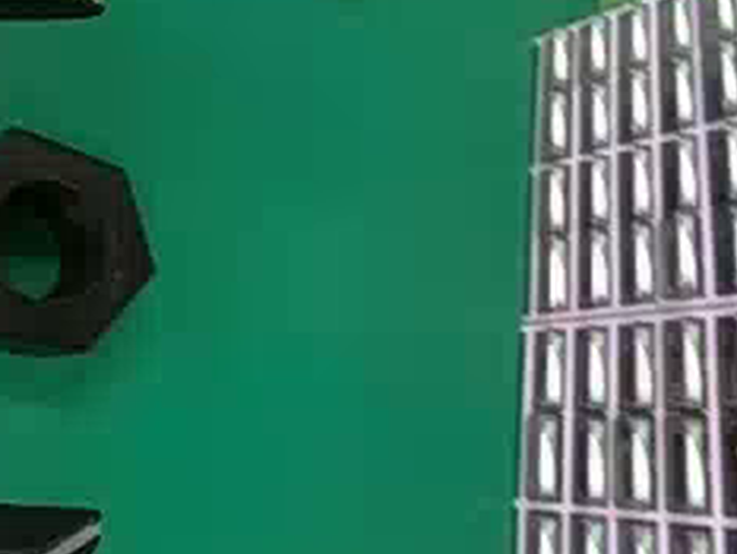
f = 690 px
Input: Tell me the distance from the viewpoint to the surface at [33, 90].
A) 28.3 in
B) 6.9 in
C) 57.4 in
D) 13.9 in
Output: D
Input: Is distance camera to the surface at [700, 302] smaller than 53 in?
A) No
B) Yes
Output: B
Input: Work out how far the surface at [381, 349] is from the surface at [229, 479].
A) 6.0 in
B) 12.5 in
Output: A
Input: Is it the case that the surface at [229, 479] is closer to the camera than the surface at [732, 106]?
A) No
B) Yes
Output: B
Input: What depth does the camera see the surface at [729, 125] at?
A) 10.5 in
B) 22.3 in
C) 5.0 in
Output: B
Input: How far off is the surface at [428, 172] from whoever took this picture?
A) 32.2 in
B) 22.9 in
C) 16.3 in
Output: B
